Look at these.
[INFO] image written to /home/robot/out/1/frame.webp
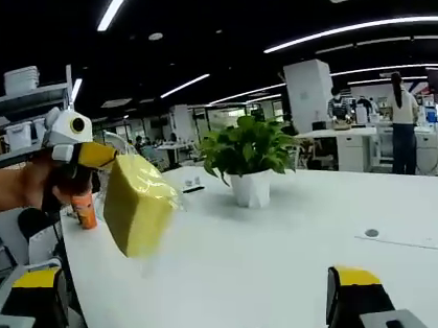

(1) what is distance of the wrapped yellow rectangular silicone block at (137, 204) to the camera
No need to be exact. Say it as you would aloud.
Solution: eighteen centimetres
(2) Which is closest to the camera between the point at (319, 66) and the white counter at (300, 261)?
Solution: the white counter at (300, 261)
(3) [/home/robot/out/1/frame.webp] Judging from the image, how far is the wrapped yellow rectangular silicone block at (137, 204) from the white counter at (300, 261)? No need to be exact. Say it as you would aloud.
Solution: thirty-nine centimetres
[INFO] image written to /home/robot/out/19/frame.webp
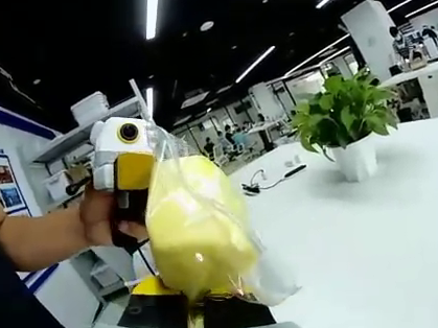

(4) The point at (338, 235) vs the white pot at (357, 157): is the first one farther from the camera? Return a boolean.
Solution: false
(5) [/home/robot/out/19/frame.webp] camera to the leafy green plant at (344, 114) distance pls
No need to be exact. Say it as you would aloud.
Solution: forty-nine centimetres
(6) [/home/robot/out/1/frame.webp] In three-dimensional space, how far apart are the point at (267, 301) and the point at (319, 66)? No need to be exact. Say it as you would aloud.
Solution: six hundred four centimetres
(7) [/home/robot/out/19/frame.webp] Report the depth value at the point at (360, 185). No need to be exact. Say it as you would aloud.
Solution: fifty-seven centimetres
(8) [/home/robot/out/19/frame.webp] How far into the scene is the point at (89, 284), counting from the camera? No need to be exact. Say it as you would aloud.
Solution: one hundred eighty-three centimetres
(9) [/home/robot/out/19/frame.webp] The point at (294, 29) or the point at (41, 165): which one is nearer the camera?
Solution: the point at (41, 165)
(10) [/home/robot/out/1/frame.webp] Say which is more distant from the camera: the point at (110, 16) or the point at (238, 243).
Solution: the point at (110, 16)
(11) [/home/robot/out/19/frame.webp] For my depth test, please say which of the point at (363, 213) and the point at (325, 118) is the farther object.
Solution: the point at (325, 118)
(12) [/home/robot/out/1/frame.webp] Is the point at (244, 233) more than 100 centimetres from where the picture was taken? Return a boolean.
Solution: false
